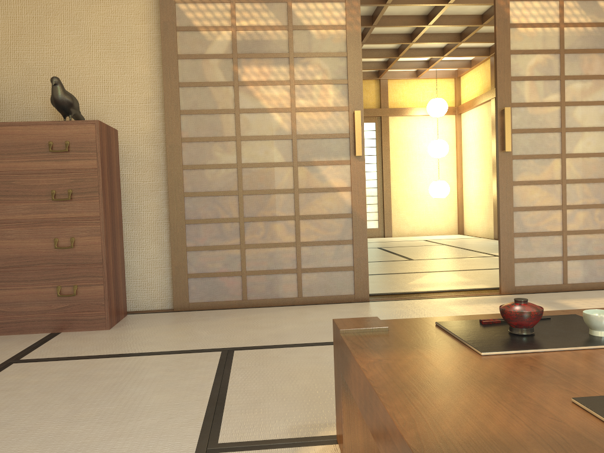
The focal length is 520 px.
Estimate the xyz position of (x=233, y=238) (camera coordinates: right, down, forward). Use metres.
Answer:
(-0.46, 0.08, 3.50)

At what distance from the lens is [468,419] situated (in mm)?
806

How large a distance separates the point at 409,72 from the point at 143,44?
6940 millimetres

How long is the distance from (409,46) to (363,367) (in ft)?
24.0

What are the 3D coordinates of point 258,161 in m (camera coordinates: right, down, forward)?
(-0.29, -0.44, 3.50)

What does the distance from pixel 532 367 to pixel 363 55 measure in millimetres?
7648

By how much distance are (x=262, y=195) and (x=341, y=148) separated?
2.03ft

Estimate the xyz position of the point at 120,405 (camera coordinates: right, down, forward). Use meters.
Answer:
(-0.63, 0.62, 1.83)

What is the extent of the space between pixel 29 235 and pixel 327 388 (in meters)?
1.98

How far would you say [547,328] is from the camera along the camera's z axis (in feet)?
4.27

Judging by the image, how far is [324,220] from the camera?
11.6 feet

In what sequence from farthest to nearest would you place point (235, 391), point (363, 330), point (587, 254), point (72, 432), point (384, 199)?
point (384, 199), point (587, 254), point (235, 391), point (72, 432), point (363, 330)

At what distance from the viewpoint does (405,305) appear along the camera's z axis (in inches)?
133

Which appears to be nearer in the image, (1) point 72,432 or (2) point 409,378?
(2) point 409,378

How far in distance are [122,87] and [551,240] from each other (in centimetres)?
313

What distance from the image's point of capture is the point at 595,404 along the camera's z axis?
824 millimetres

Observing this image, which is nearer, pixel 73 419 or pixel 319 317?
pixel 73 419

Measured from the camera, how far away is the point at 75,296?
2.96 metres

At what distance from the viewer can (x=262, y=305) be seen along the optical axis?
353 centimetres

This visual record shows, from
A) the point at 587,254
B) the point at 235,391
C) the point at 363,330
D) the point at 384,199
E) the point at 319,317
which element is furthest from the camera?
the point at 384,199

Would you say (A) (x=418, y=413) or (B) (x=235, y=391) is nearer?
(A) (x=418, y=413)

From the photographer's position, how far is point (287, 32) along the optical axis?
3477 millimetres

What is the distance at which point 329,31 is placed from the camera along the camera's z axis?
350 centimetres
